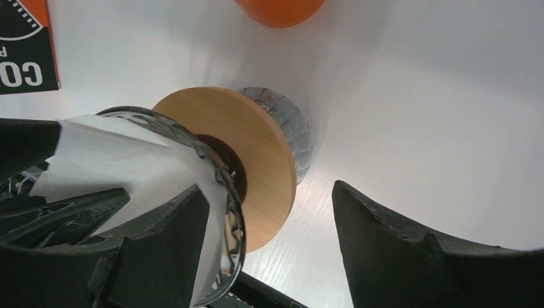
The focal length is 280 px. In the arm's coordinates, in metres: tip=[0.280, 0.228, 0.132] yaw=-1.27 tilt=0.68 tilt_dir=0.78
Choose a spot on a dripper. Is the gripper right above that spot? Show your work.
Dripper: pixel (244, 128)
Going straight down, the gripper lands at: (271, 185)
Error right in the image ≈ -0.026 m
Error up in the image ≈ 0.026 m
Image right, in the arm's axes = (cos(yaw), sin(yaw)) = (cos(-1.27), sin(-1.27)) = (0.296, -0.955)
Image up, in the arm's axes = (-sin(yaw), cos(yaw)) = (0.955, 0.296)
Move = error right * image right + error up * image up = -0.026 * (0.296, -0.955) + 0.026 * (0.955, 0.296) = (0.017, 0.033) m
Goal = tip + move = (0.280, 0.228) + (0.017, 0.033) = (0.297, 0.261) m
Length of the move = sqrt(0.017^2 + 0.033^2) = 0.037 m
Lined up (within 0.02 m)? 0.037 >= 0.02, so no
